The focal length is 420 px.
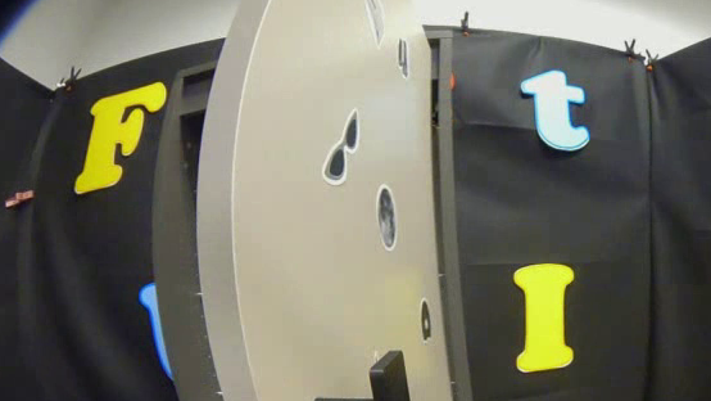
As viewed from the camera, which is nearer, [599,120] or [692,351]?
[692,351]

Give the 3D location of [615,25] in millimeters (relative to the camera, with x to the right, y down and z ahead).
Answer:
(799, -778, 1184)

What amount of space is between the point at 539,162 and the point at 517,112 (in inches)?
6.91

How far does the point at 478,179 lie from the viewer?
1.042 m

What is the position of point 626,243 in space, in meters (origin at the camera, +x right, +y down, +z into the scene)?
(0.747, 0.117, 0.990)

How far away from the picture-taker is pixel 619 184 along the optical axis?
1.028 meters

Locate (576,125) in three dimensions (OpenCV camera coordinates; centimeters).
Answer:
(59.9, -27.1, 107.2)

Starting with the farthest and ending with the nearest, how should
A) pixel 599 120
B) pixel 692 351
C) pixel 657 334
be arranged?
pixel 599 120 > pixel 657 334 > pixel 692 351

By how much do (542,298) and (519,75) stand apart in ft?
2.402

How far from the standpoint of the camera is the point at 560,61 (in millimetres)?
1127

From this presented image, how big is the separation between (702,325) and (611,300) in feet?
0.899

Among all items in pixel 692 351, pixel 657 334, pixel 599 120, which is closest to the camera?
pixel 692 351

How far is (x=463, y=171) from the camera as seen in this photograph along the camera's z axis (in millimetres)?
1047

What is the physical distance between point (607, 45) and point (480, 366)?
4.051 feet

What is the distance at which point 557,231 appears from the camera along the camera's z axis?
1004 mm

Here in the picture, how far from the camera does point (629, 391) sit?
2.927 feet

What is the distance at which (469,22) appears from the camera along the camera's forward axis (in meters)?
1.181

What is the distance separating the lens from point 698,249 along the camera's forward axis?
0.797 metres

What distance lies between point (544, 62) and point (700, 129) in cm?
50.7

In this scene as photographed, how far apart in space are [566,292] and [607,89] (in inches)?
29.17

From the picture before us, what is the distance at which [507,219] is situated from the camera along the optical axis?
1016 mm

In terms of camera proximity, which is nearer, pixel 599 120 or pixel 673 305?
pixel 673 305

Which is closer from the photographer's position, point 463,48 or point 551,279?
point 551,279
